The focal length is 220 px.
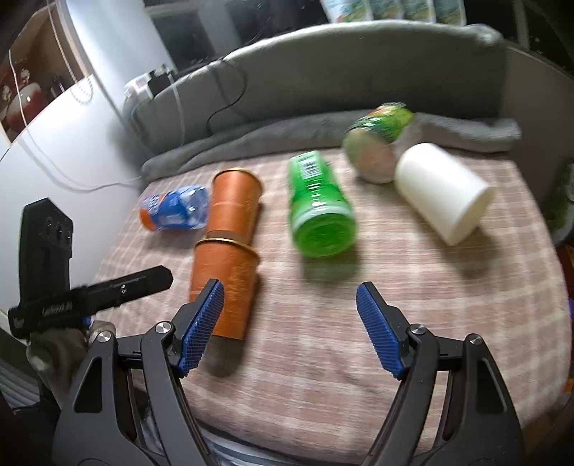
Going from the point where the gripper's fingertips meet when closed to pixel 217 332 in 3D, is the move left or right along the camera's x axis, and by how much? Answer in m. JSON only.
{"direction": "left", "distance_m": 0.060}

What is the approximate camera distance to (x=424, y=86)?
0.817 feet

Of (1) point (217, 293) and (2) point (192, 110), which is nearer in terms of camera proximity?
(1) point (217, 293)

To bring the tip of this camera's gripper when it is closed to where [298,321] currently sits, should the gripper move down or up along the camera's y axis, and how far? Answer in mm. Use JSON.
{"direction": "down", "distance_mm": 51}

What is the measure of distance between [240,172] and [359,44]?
262 millimetres

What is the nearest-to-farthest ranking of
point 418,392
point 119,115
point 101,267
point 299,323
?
point 418,392
point 299,323
point 101,267
point 119,115

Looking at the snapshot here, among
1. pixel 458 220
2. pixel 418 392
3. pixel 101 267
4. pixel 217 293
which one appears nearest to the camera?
pixel 418 392

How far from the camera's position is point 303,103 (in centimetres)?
34.1

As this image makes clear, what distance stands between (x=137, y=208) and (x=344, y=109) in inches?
20.09

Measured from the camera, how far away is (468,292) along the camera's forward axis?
0.487 ft

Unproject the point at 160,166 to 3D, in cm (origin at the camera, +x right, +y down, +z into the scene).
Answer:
(-32.2, -15.1, 47.5)

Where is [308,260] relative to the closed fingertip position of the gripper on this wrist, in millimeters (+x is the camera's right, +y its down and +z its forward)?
(20, 0, 103)

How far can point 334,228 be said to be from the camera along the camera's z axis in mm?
194

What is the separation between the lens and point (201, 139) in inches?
17.13

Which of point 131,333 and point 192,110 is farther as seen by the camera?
point 192,110

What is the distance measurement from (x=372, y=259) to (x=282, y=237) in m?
0.108

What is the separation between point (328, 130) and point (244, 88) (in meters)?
0.170

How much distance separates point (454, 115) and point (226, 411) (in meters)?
0.514

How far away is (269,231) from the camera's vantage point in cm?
27.6

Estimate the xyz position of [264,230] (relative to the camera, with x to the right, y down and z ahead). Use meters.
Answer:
(-0.030, 0.005, 0.280)

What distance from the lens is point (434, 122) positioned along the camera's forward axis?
0.801ft

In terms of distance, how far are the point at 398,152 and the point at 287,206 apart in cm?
15.7

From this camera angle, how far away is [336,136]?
0.328 metres

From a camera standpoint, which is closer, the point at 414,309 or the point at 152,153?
the point at 414,309

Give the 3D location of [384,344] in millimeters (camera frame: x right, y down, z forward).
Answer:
(39, 48, 75)

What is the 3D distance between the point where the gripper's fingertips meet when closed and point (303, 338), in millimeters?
82

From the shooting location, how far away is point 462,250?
0.176m
